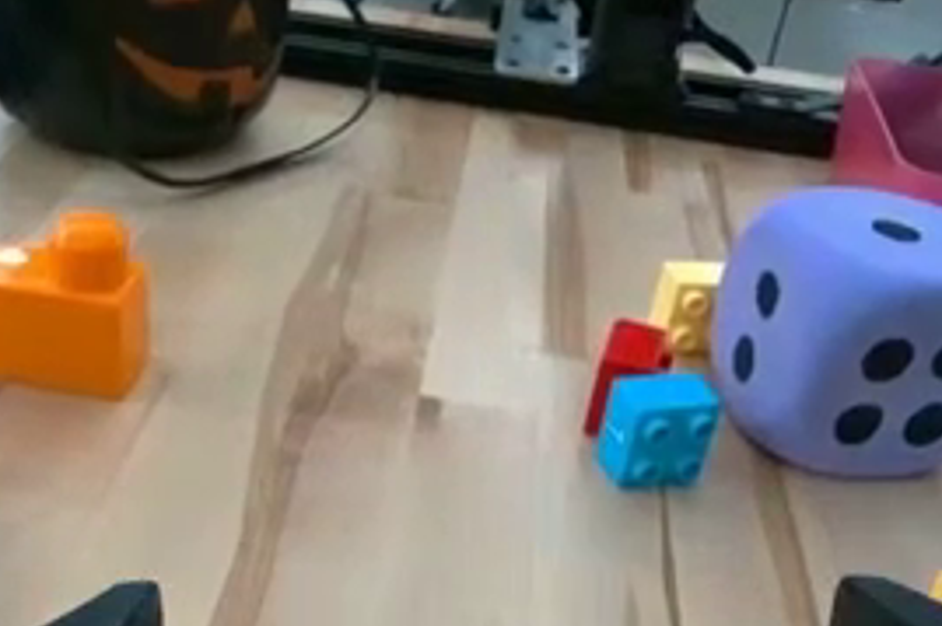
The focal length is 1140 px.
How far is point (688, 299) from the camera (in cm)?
44.4
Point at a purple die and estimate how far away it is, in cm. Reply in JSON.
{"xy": [873, 292], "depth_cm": 35.9}
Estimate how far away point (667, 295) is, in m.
0.456
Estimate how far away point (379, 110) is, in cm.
64.0
